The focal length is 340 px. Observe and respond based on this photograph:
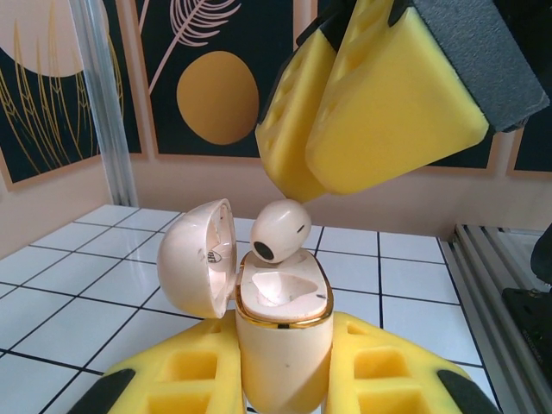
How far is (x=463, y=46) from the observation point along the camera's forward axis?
72mm

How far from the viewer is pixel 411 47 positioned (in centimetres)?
6.9

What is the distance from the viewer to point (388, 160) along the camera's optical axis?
7.9cm

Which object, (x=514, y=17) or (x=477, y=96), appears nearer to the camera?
(x=477, y=96)

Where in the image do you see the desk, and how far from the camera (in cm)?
(69, 293), 46.8 cm

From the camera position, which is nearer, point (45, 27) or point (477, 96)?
point (477, 96)

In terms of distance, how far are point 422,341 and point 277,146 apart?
0.363 metres

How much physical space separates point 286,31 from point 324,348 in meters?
0.634

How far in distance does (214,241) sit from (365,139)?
1.81 inches

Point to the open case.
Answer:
(283, 336)

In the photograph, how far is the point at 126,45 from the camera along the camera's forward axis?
68.7cm

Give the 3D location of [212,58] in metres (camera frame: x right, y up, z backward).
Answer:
(-0.119, 0.290, -0.655)

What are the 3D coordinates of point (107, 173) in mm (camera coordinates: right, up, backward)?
(-382, 80, -777)

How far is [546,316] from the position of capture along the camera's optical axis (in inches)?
15.51

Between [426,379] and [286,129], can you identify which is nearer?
[426,379]

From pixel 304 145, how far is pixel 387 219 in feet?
2.025

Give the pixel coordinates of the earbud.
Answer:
[280, 228]

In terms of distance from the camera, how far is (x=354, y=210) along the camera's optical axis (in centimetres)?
69.1

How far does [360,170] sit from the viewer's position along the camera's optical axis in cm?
8.0

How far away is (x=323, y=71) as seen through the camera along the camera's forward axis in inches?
4.49
